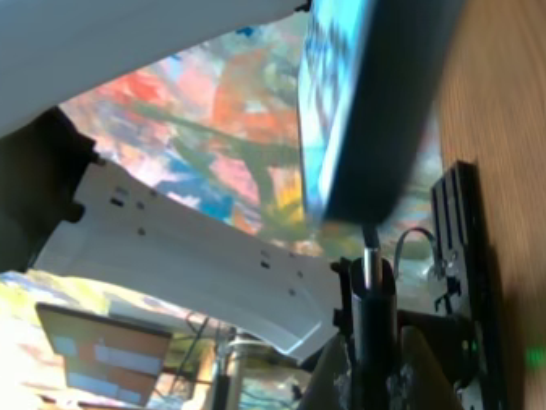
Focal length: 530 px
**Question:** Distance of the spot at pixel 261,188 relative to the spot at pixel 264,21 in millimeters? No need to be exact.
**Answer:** 1033

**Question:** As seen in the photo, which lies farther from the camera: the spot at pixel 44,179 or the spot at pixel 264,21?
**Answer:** spot at pixel 44,179

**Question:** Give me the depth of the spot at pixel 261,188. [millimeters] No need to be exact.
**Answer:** 1260

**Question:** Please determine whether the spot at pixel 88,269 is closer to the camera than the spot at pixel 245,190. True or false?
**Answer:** true

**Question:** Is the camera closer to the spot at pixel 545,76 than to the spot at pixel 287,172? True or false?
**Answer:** true

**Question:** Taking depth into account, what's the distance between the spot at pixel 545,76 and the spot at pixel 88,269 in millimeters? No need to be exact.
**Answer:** 408

